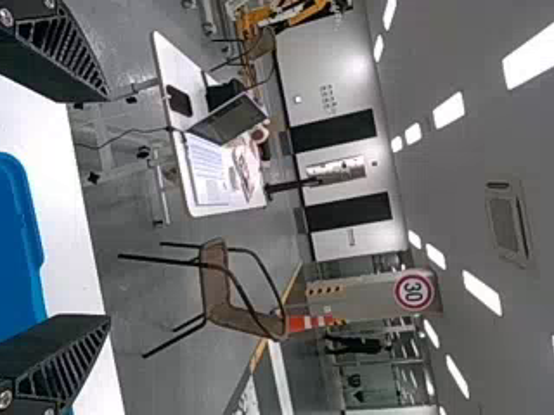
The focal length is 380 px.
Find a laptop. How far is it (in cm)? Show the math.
Position in the image: (231, 121)
Edge pixels: (204, 138), (256, 104)
Size in pixels = sqrt((256 - 204)^2 + (138 - 104)^2) = 62 px
Physical size: about 22.0 cm
Depth = focal length * physical size / size in pixels = 380 * 22.0 / 62 = 134.8 cm
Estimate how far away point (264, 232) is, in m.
5.53
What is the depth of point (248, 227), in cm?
475.9
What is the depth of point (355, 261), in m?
9.94
